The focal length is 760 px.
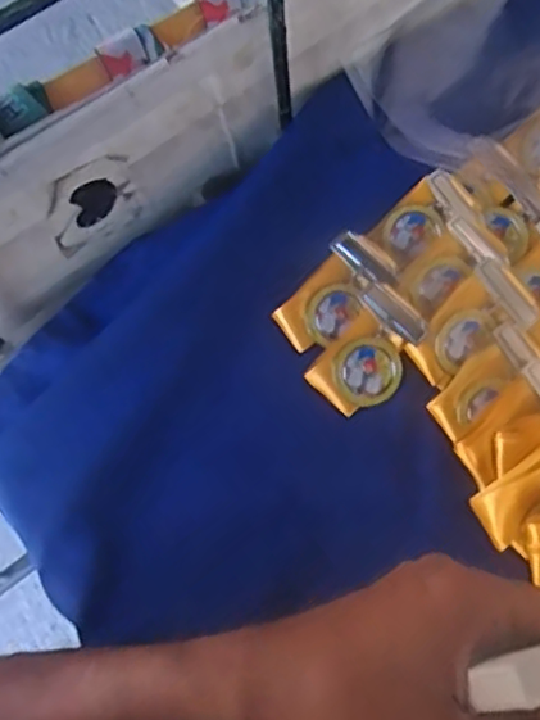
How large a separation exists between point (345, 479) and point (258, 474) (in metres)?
0.046

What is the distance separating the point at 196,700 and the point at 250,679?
0.078 ft

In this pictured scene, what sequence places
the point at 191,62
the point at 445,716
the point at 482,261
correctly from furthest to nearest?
the point at 482,261
the point at 191,62
the point at 445,716

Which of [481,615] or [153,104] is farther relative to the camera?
[153,104]

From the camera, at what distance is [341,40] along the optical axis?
431 mm

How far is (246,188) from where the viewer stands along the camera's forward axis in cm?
43.1

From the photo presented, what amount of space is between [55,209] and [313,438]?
0.183 metres

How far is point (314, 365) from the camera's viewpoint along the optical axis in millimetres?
422

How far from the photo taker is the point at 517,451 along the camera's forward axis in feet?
1.254

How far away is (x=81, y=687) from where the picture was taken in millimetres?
315

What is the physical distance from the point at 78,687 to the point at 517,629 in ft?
0.562

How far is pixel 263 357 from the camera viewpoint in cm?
42.6

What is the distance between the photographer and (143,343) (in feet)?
1.387

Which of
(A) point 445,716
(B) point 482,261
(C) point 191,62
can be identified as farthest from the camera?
(B) point 482,261

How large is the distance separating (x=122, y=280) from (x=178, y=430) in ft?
0.301

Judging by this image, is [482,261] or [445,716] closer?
[445,716]

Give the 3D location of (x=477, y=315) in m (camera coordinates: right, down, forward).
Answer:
(0.113, -0.025, 0.410)

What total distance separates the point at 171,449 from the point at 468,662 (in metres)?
0.198

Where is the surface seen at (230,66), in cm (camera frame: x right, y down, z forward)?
(-2.1, -15.3, 39.1)

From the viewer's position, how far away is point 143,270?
0.435 m

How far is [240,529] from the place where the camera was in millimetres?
404

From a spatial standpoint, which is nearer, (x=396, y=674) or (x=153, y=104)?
(x=396, y=674)

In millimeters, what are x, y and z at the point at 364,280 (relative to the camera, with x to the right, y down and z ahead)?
(53, -45, 425)
